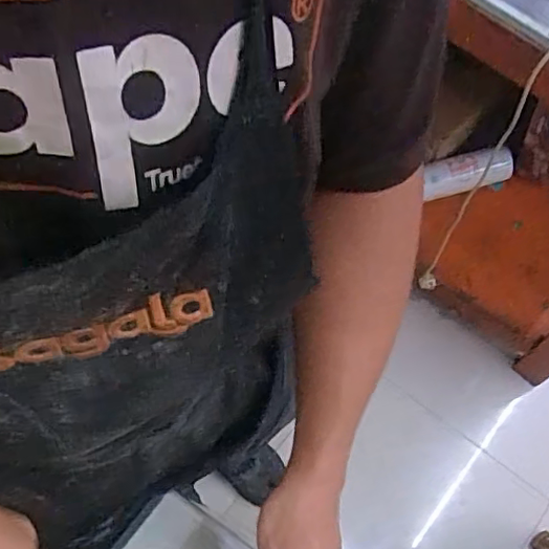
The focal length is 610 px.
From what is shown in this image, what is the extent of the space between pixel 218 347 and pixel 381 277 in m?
0.148

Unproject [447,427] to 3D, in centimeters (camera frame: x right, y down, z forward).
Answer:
(49.3, 43.5, 165.1)

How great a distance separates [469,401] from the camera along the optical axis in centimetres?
165.3

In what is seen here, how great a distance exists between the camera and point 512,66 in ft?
2.887

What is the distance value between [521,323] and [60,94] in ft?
5.034

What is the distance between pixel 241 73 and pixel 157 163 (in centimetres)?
4.6

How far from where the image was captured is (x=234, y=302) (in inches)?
12.84

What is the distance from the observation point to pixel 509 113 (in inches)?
36.12

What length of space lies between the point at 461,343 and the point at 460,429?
0.813ft

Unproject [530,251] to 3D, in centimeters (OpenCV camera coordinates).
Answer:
(68.4, -5.7, 160.2)

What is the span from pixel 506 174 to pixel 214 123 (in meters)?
1.468

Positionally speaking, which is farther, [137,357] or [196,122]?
[137,357]

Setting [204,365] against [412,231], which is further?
[412,231]

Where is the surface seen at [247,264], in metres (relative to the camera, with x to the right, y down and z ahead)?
(-0.012, -0.003, 0.307)

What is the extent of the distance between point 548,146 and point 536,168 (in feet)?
0.279

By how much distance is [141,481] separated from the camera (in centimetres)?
53.1

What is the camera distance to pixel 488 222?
169.8 cm

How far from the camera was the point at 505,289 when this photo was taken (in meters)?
1.637

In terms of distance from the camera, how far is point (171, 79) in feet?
0.771

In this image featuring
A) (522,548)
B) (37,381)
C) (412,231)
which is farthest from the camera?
(522,548)

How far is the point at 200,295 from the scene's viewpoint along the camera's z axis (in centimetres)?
31.5

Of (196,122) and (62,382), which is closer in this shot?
(196,122)

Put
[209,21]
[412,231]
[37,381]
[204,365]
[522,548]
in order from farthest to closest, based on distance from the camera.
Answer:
[522,548] → [412,231] → [204,365] → [37,381] → [209,21]
